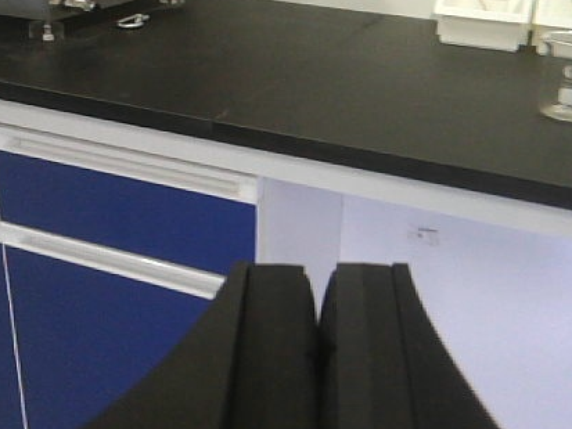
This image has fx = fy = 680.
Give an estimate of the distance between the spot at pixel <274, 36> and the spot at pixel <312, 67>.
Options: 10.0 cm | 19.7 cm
19.7 cm

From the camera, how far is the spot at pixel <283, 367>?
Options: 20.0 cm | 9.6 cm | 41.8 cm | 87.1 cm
9.6 cm

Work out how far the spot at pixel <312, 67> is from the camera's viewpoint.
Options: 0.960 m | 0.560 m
0.960 m

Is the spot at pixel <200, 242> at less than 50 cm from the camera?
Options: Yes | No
No

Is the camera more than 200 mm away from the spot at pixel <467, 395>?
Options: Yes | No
No

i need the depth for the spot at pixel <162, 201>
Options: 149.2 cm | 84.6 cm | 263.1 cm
84.6 cm

